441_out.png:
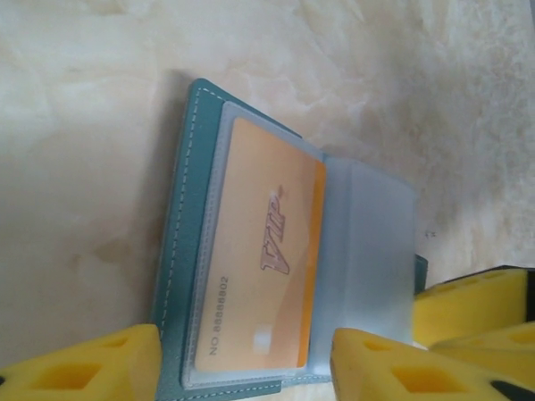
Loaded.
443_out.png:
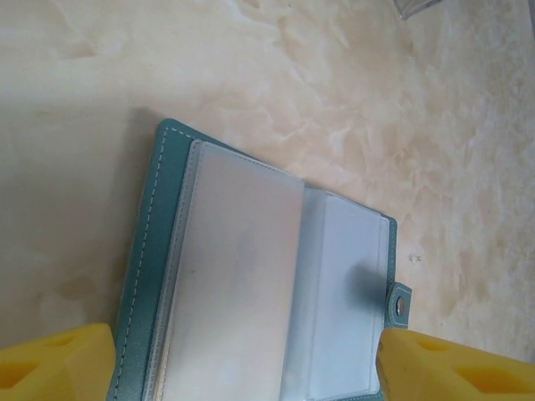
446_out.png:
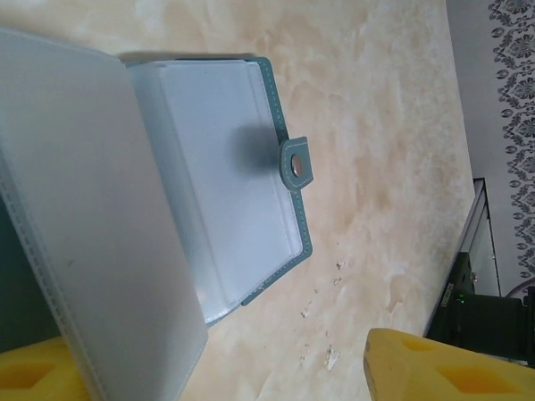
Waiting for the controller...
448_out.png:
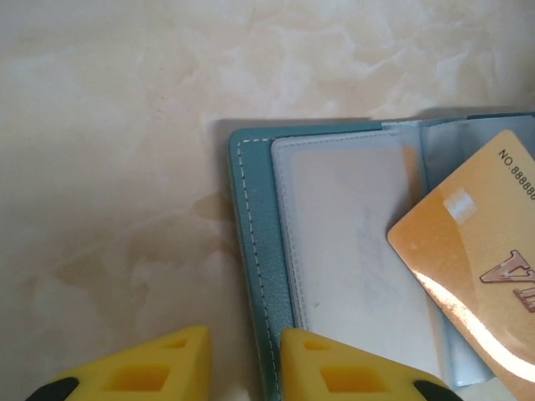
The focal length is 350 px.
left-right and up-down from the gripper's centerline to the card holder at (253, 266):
Right 0.2 cm / up 1.7 cm
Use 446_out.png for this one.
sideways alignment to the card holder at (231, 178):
Left 0.6 cm
